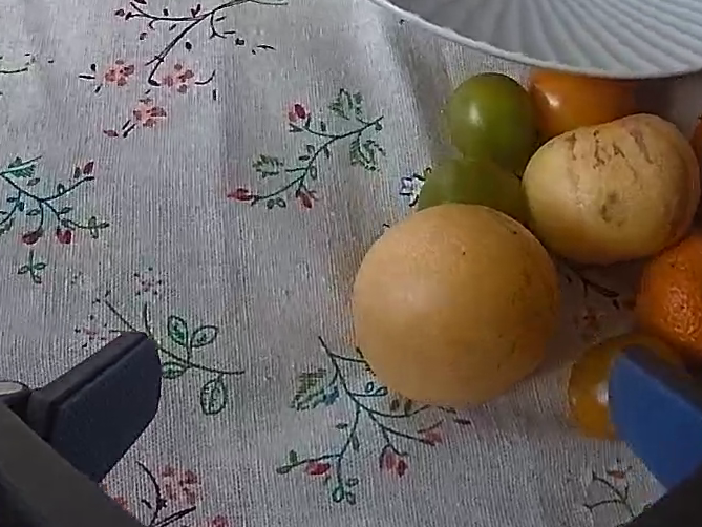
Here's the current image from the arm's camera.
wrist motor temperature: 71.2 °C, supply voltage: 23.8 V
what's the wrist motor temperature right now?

71.2 °C

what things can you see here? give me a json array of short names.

["floral cloth", "large yellow-orange round fruit", "pale yellow fruit with brown marks", "green fruits", "orange fruits", "white ridged dish", "gripper fingers"]

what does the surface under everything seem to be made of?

it looks like woven fabric.

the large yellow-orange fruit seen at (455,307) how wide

4.9 cm

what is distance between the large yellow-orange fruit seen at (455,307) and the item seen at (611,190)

5.2 cm

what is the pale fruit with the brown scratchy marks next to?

it's next to the green fruits, with the big yellow-orange one just in front of it.

